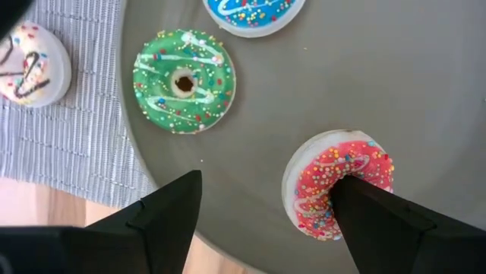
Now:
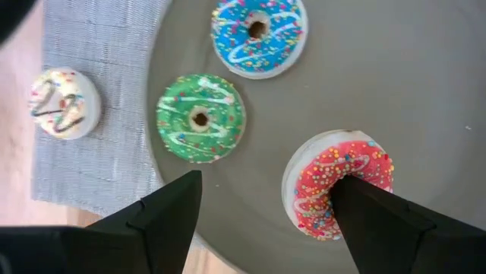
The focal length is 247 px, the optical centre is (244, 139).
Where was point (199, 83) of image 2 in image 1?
[182, 38]
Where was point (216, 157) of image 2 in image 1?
[202, 127]
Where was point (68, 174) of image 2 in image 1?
[36, 148]
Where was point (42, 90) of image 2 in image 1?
[2, 47]
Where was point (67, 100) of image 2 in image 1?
[28, 60]
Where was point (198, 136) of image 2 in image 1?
[181, 102]
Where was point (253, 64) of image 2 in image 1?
[246, 16]
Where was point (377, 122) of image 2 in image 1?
[384, 91]
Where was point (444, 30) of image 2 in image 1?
out of view
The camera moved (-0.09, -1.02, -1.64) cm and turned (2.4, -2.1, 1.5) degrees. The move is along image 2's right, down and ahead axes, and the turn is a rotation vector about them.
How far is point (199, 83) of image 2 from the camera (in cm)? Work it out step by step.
Same point in image 1: (182, 38)
Lens distortion: small
Corrected for the turn = (182, 38) rotated by (-2.4, 2.1, -1.5) degrees = (190, 52)
Disparity in y = 52 − 83 = -31 px
Pixels from centre = 52 − 139 = -87 px
Depth = (focal length × move down − pixels from centre × move ahead) ÷ disparity = (247 × (-1.02) − (-87) × (-1.64)) ÷ (-31) = (-251.94 − 142.68) ÷ (-31) = -394.62 ÷ (-31) = 12.7 cm
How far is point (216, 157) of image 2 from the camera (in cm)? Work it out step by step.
Same point in image 1: (202, 127)
Lens distortion: small
Corrected for the turn = (202, 127) rotated by (-2.4, 2.1, -1.5) degrees = (211, 138)
Disparity in y = 138 − 157 = -19 px
Pixels from centre = 138 − 139 = -1 px
Depth = (focal length × move down − pixels from centre × move ahead) ÷ disparity = (247 × (-1.02) − (-1) × (-1.64)) ÷ (-19) = (-251.94 − 1.64) ÷ (-19) = -253.58 ÷ (-19) = 13.3 cm
